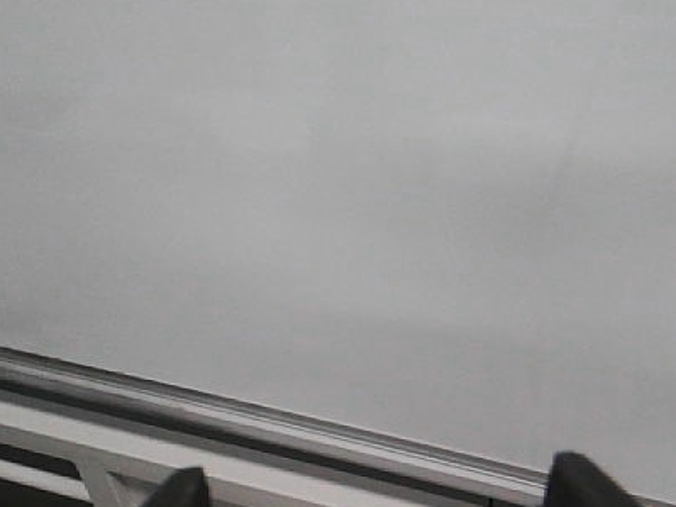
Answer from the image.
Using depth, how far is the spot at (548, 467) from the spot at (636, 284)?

About 9.9 cm.

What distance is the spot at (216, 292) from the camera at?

About 31.9 cm.

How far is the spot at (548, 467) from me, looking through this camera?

About 31.4 cm.

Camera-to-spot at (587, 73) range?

About 21.5 cm.

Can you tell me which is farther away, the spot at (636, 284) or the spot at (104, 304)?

The spot at (104, 304).

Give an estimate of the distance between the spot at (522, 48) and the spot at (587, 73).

About 1.8 cm.

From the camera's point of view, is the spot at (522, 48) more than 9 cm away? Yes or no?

Yes.

